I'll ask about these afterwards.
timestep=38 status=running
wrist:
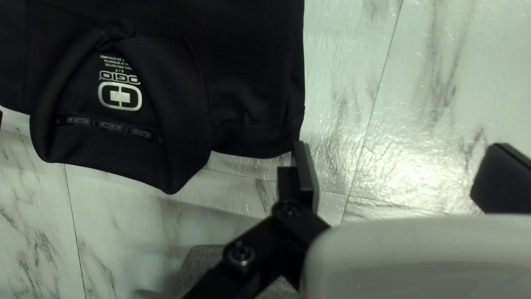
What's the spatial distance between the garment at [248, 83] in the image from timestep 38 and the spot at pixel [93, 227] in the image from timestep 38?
26.7 centimeters

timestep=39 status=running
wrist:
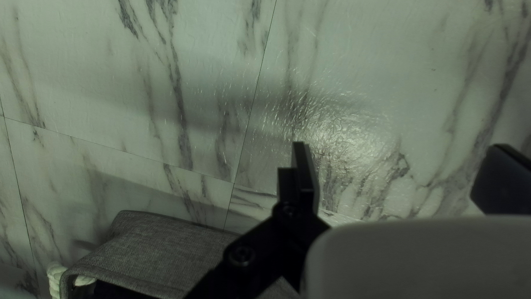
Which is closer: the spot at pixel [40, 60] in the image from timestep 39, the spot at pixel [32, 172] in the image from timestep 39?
The spot at pixel [40, 60] in the image from timestep 39

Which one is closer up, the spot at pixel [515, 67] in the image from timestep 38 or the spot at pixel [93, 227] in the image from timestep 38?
The spot at pixel [515, 67] in the image from timestep 38

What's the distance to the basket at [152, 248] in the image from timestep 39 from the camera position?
36.9 centimeters

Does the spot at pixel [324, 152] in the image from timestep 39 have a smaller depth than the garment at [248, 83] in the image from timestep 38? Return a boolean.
False

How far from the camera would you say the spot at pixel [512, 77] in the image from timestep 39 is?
27.7 centimeters

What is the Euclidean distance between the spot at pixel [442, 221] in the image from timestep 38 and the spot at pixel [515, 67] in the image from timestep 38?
23.0 centimeters

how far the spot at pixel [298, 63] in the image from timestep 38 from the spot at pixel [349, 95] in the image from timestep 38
5.3 centimeters

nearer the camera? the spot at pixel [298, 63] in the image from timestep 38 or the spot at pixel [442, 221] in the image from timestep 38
The spot at pixel [442, 221] in the image from timestep 38

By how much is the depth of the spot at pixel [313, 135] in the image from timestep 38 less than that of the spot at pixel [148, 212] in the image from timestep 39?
14.7 centimeters

